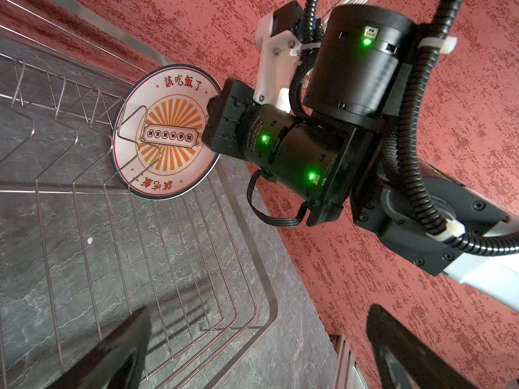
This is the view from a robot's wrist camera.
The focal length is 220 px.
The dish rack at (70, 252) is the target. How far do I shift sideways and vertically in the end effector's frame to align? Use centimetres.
Go 20.0 cm to the left and 7.0 cm down.
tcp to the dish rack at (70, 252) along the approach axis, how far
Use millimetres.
124 mm forward.
